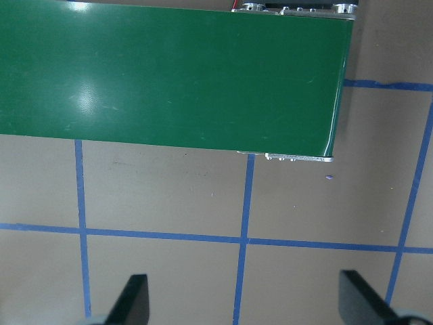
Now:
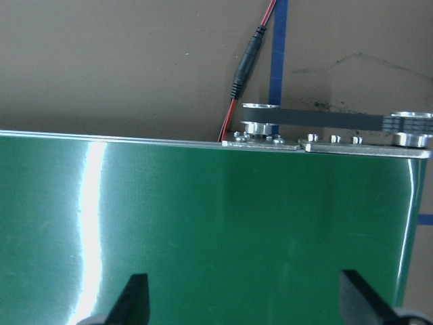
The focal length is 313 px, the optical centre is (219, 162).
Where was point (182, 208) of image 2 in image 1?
[206, 53]
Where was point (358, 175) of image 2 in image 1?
[312, 30]
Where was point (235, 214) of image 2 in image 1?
[238, 57]
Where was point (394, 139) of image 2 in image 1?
[335, 10]
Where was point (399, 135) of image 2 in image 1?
[337, 6]
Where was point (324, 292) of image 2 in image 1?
[290, 108]
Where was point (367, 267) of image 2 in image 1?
[316, 92]
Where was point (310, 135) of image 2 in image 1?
[284, 7]
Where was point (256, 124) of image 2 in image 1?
[251, 4]
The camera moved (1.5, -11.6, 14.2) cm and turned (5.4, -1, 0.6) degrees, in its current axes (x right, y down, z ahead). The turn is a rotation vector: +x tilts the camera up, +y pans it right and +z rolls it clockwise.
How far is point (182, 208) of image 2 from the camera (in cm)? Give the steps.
In image 1: (206, 53)
Lens distortion: small
With the camera's turn undone = (206, 53) rotated by (-5.4, 1, -0.6) degrees = (211, 85)
Disparity in y = 85 − 208 = -123 px
Pixels from centre = 85 − 162 = -77 px
Depth = (focal length × move down − pixels from centre × move ahead) / disparity = (313 × (-11.6) − (-77) × 14.2) / (-123) = (-3630.8 − (-1093.4)) / (-123) = -2537.4 / (-123) = 20.6 cm
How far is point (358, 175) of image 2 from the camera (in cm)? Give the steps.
In image 1: (312, 30)
Lens distortion: small
With the camera's turn undone = (312, 30) rotated by (-5.4, 1, -0.6) degrees = (313, 62)
Disparity in y = 62 − 175 = -113 px
Pixels from centre = 62 − 162 = -100 px
Depth = (focal length × move down − pixels from centre × move ahead) / disparity = (313 × (-11.6) − (-100) × 14.2) / (-113) = (-3630.8 − (-1420)) / (-113) = -2210.8 / (-113) = 19.6 cm
